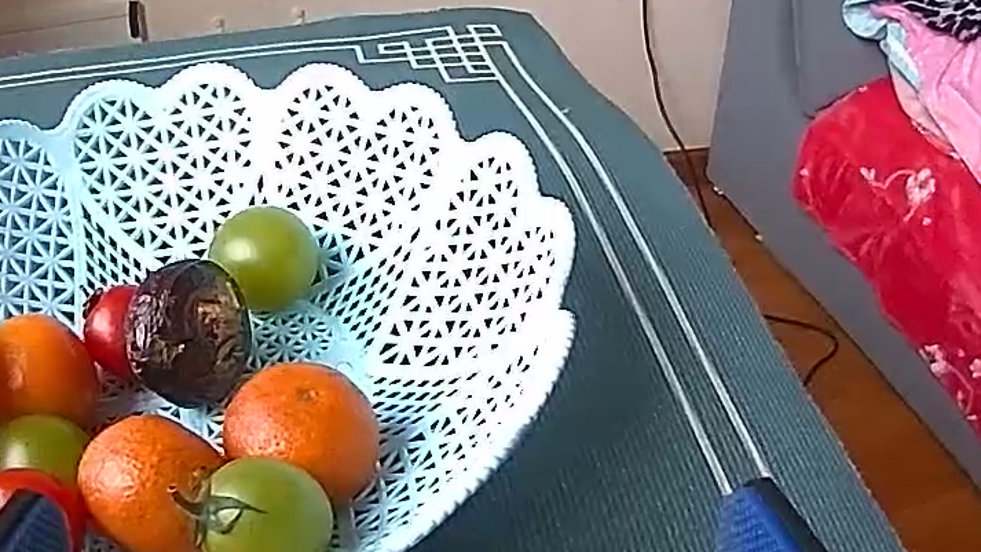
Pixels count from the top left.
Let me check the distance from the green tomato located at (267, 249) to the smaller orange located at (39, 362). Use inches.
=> 3.1 in
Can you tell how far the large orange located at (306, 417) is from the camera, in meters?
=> 0.193 m
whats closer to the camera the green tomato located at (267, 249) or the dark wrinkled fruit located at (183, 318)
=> The dark wrinkled fruit
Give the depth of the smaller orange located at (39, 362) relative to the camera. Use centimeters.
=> 21.4 cm
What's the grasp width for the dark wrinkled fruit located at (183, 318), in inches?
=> 1.3 in
